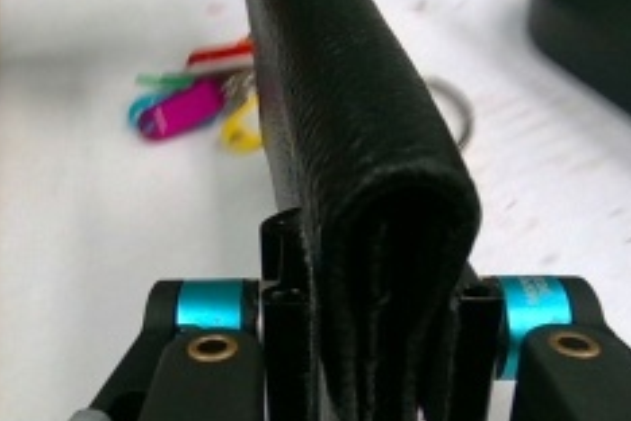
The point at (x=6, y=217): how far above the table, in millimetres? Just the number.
0
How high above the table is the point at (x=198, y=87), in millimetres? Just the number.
15
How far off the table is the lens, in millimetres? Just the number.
153
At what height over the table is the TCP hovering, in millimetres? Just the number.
65
